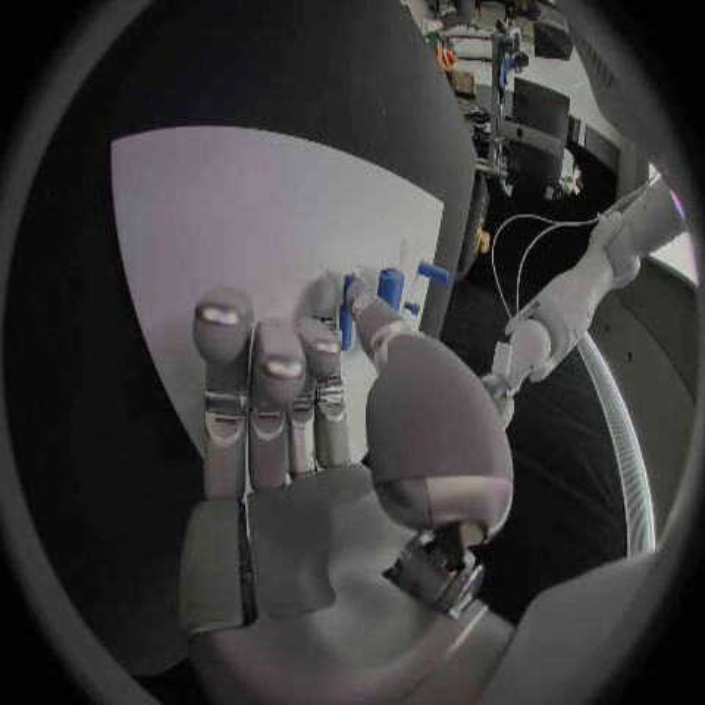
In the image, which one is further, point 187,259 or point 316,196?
point 316,196

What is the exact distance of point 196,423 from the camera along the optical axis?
3.46 inches

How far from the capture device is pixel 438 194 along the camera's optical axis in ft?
0.86

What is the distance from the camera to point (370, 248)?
162 mm

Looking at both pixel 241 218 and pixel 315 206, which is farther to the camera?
pixel 315 206

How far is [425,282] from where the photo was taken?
12.87 inches

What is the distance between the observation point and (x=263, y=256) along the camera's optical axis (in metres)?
0.09

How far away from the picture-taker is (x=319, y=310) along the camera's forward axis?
140 millimetres

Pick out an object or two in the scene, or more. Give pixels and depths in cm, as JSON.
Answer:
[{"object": "cylinder", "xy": [391, 284], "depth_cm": 14.9}]

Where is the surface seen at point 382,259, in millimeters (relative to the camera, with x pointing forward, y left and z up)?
(182, -33, 72)

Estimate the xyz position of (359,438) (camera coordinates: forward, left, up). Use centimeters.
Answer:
(31.2, -1.8, -11.3)

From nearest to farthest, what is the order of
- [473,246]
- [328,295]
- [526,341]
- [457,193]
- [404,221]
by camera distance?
[328,295], [404,221], [526,341], [457,193], [473,246]

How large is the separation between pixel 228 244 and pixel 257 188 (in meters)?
0.03

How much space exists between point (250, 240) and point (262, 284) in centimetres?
2.0

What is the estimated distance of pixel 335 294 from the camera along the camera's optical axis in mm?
147

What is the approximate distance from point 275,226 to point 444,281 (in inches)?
8.74

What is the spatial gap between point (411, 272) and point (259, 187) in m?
0.22

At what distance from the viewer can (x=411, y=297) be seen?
28.4cm
